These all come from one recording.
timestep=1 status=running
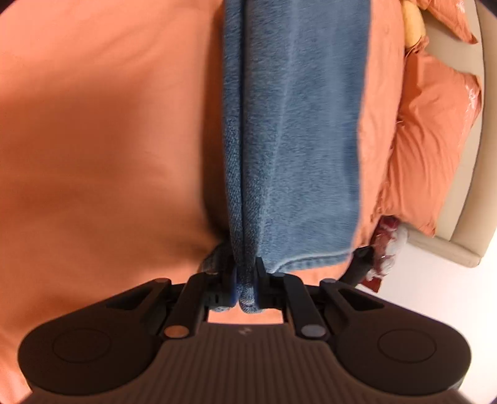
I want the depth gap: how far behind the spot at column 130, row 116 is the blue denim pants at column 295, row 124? 0.078m
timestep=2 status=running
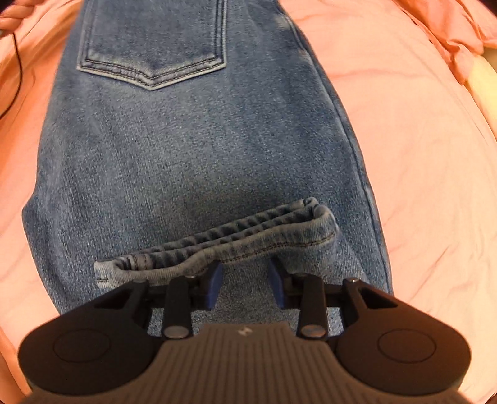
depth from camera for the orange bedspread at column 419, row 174 0.178m
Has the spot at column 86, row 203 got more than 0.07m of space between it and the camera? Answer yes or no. Yes
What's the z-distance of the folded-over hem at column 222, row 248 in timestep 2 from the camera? 0.126m
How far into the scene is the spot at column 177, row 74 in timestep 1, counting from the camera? 0.107m
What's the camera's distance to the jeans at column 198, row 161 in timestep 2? 0.156m
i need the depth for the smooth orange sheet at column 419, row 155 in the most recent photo 0.183m
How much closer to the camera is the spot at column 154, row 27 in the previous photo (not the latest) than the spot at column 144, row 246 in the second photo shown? 0.061m
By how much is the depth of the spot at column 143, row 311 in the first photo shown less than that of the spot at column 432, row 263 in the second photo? 0.102m
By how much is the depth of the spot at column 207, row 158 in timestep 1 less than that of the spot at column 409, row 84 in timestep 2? 0.060m
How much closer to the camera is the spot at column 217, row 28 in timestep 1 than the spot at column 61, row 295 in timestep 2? 0.021m
